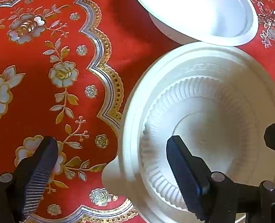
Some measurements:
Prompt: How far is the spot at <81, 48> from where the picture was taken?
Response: ~17.2 cm.

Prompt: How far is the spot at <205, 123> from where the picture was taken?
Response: ~16.5 cm.

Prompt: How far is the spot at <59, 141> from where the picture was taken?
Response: ~15.2 cm.

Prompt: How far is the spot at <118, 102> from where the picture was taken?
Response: ~16.4 cm.

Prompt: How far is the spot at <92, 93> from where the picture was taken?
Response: ~16.4 cm.

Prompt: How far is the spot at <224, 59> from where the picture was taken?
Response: ~13.6 cm.

